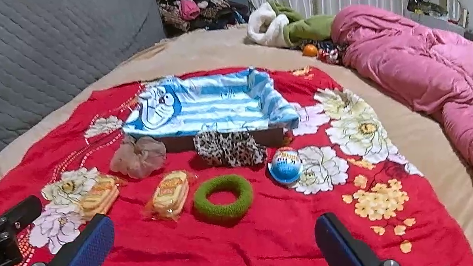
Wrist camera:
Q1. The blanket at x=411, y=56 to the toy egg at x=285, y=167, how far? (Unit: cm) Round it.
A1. 60 cm

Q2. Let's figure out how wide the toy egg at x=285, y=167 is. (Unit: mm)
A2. 48 mm

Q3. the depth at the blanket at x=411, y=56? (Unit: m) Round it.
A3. 0.52 m

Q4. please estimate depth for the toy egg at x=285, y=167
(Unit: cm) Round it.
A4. 34 cm

